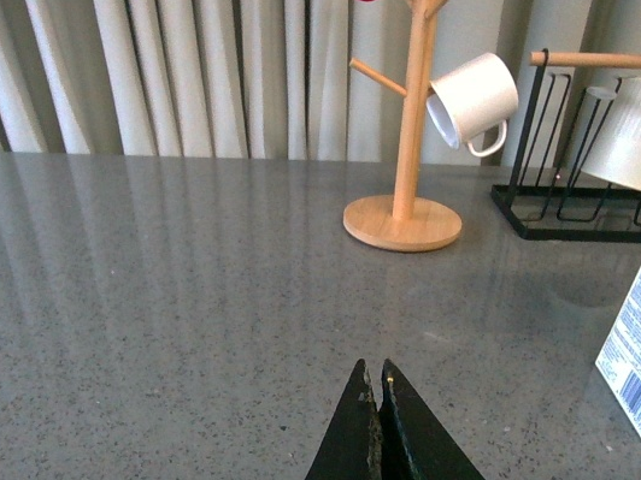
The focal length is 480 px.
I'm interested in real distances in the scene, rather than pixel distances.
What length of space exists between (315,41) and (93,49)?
323 mm

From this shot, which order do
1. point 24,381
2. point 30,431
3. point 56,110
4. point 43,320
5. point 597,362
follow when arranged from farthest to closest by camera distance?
point 56,110
point 43,320
point 597,362
point 24,381
point 30,431

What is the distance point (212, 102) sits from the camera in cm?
71.1

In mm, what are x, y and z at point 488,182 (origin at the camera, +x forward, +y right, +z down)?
(689, 240, -82)

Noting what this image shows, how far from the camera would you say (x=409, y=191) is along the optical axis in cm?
50.5

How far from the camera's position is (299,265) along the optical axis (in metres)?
0.452

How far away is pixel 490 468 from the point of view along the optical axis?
0.818ft

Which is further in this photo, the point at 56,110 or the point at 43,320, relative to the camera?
the point at 56,110

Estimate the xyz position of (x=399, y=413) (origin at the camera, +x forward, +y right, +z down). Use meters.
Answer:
(0.078, 0.013, 0.029)

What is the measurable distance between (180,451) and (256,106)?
0.548 metres

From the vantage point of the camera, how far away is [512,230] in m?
0.537

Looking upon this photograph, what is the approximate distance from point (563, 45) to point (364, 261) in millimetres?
440

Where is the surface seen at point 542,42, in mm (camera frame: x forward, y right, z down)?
(659, 300, -266)

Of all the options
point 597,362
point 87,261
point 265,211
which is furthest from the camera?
point 265,211

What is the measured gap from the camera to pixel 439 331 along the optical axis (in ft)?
1.184

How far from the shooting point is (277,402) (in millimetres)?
290

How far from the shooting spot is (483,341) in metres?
0.351

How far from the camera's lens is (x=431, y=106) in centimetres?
49.3

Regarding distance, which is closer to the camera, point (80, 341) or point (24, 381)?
point (24, 381)

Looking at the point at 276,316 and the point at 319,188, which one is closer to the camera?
the point at 276,316

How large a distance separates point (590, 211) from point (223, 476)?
525 millimetres

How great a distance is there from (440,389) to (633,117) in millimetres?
344

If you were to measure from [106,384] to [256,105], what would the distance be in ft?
1.635
